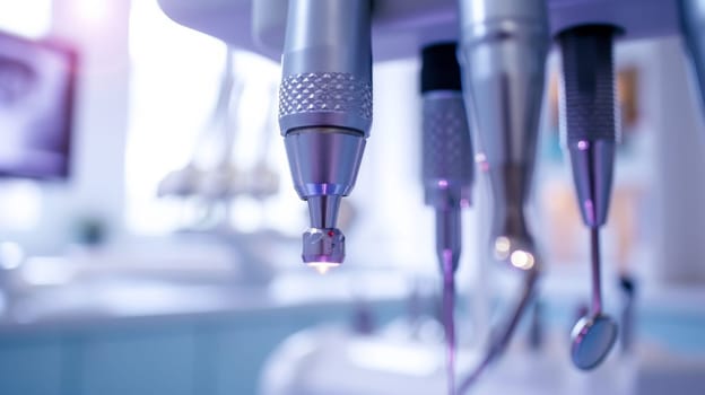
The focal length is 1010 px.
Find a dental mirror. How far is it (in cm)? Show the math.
Location: (594, 323)
Edge pixels: (589, 369), (597, 228)
Size in pixels = sqrt((597 - 589)^2 + (369 - 228)^2) = 141 px
True size ≈ 5.0 cm
Depth = focal length * true size / size in pixels = 1010 * 5.0 / 141 = 35.8 cm
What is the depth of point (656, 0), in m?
0.365
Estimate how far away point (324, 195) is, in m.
0.315
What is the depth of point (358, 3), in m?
0.328
